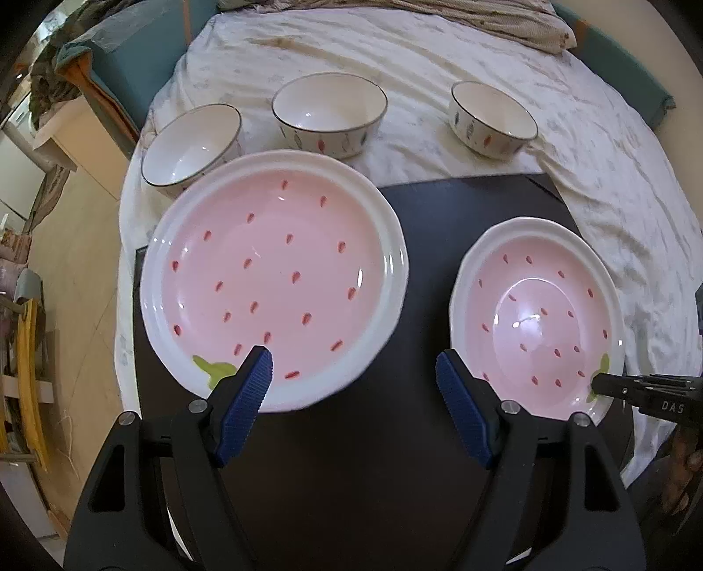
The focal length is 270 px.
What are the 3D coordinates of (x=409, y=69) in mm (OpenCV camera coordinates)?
(86, -321, 309)

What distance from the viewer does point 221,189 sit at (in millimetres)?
198

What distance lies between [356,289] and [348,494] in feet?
0.502

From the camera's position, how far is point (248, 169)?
0.657 feet

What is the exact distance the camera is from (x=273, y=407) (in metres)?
0.137

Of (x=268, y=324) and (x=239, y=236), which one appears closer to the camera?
(x=268, y=324)

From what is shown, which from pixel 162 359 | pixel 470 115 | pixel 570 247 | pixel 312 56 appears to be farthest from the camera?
pixel 312 56

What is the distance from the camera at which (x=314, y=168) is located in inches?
7.92

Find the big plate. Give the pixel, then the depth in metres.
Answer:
(273, 272), 0.198 metres

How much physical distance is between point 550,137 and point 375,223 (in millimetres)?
320

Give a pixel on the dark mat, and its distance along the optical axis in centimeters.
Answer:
(439, 211), 23.0 centimeters

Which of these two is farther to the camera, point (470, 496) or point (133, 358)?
point (133, 358)

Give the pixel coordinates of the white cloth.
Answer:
(615, 175)

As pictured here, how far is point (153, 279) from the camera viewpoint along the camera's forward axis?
0.165 meters

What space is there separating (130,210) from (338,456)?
319 millimetres

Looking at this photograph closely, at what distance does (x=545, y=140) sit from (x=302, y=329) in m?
0.380

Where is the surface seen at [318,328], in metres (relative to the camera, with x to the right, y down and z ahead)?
(-0.023, 0.032, 0.182)

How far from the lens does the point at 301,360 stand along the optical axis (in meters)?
0.168

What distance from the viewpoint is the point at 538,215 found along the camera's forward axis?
0.763 ft

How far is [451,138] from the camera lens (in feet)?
0.871
